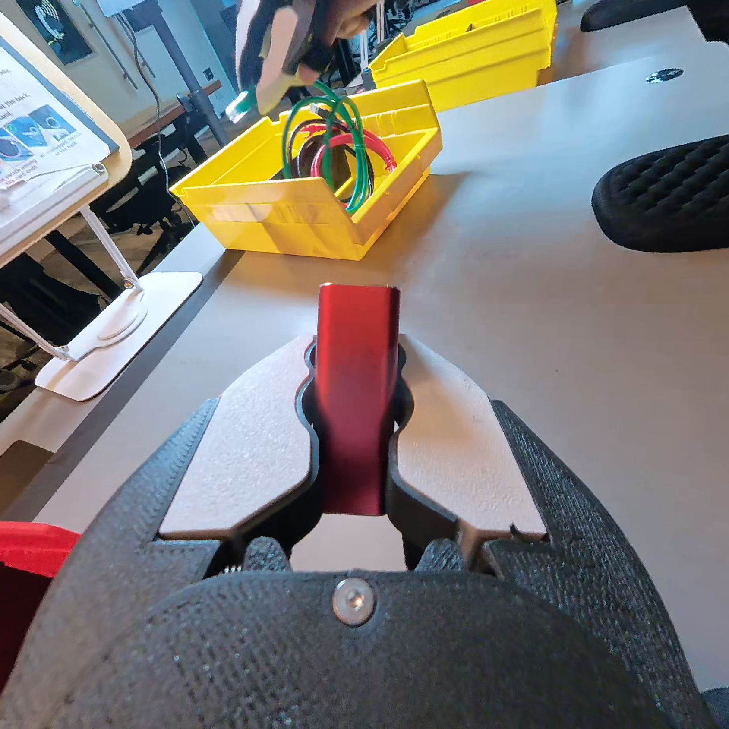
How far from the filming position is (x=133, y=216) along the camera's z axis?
2046 millimetres

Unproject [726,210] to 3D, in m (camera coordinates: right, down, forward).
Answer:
(0.253, -0.109, 0.251)

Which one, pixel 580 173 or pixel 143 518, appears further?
pixel 580 173

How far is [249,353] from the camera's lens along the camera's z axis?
13.91 inches

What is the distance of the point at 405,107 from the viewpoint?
1.402 feet

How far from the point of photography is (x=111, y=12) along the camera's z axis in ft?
1.713

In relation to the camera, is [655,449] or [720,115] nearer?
[655,449]

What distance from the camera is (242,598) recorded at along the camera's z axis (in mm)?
49

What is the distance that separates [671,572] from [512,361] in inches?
5.38

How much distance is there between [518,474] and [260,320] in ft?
1.156

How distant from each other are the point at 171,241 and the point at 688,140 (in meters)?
2.592

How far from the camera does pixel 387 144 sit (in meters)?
0.468

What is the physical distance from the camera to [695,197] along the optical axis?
0.875 ft

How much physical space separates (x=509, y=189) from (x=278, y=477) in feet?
1.389

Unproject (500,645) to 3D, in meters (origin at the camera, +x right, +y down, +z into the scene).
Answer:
(0.018, 0.037, 0.046)

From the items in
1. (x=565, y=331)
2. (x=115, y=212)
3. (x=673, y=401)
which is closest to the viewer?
(x=673, y=401)

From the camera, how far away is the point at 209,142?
14.156 feet

